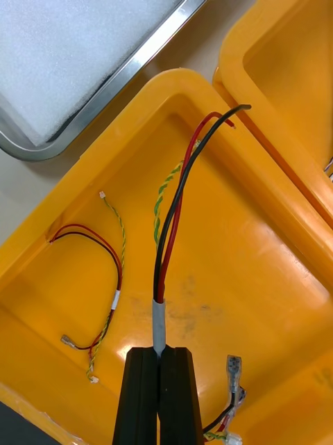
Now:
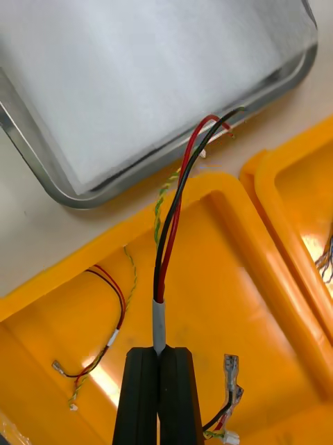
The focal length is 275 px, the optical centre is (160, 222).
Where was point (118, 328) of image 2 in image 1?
[118, 289]
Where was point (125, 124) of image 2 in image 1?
[70, 56]
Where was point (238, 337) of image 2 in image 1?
[251, 275]
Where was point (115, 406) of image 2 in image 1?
hidden
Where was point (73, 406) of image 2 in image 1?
[93, 378]
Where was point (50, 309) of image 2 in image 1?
[45, 281]
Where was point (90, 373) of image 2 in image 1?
[102, 342]
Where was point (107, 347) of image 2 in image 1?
[112, 311]
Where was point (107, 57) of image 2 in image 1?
out of view
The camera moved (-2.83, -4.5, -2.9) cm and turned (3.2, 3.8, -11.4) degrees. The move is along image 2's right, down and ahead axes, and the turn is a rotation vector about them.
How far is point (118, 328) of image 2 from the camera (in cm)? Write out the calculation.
In image 1: (118, 289)
Lens distortion: small
Without the rotation = (118, 289) rotated by (-3.2, -3.8, 11.4) degrees = (84, 295)
Shift in x = 84 - 118 = -34 px
Pixels from centre = 84 - 160 = -76 px
Depth = (focal length * move right - pixels from centre * move ahead) / shift = (275 * (-2.83) - (-76) * (-2.9)) / (-34) = (-778.25 - 220.4) / (-34) = -998.65 / (-34) = 29.4 cm
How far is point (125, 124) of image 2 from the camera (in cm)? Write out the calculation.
In image 1: (70, 56)
Lens distortion: small
Without the rotation = (70, 56) rotated by (-3.2, -3.8, 11.4) degrees = (86, 57)
Shift in y = 57 - 124 = -67 px
Pixels from centre = 57 - 222 = -165 px
Depth = (focal length * move down - pixels from centre * move ahead) / shift = (275 * (-4.5) - (-165) * (-2.9)) / (-67) = (-1237.5 - 478.5) / (-67) = -1716 / (-67) = 25.6 cm
